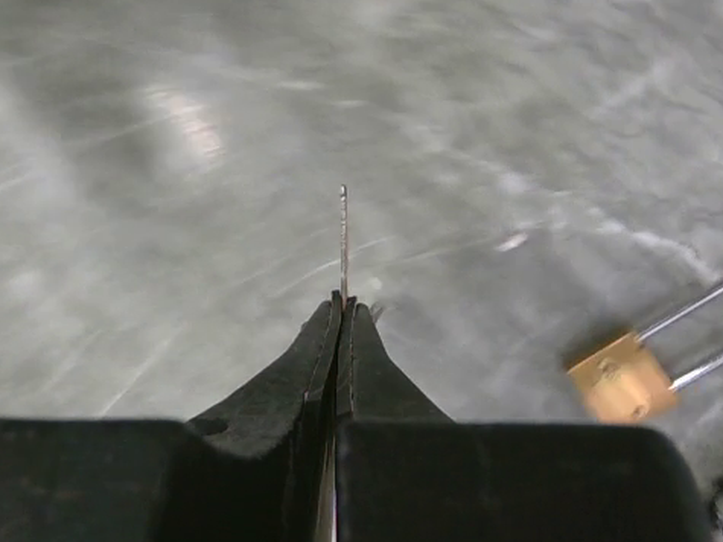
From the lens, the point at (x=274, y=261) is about 21.3 cm away.
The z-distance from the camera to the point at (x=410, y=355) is 21.5 cm.
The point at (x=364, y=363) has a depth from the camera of 10.3 cm.
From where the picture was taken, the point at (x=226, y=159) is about 20.6 cm away.
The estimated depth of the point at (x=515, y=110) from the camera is 18.9 cm.
